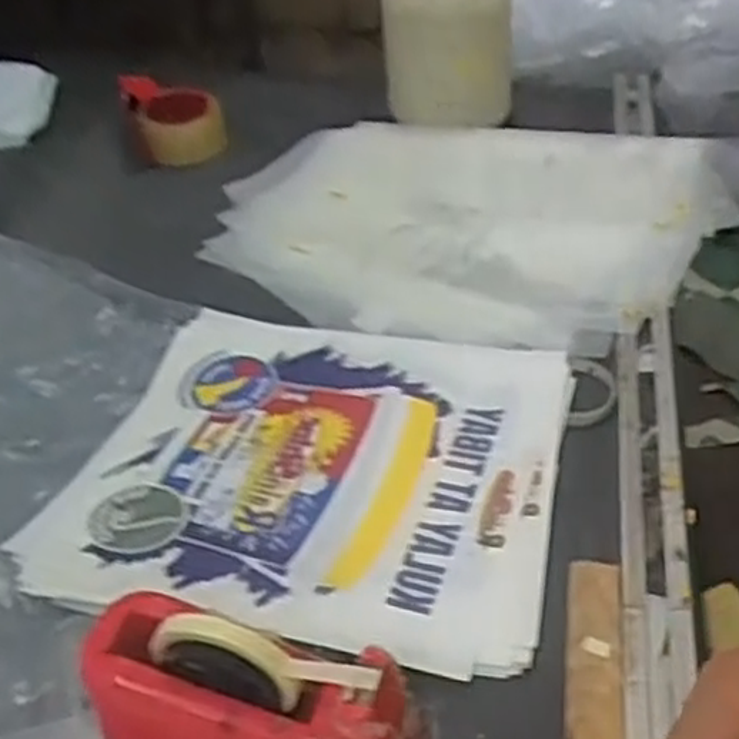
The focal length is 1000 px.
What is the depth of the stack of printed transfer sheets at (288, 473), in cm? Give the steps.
Endpoints: (2, 543), (539, 618)
Actual size ≈ 45.9 cm
Size in the image = √((539 - 2)² + (618 - 543)²) = 542 px
Distance = focal length × actual size / size in the image = 1000 × 45.9 / 542 = 84.7 cm
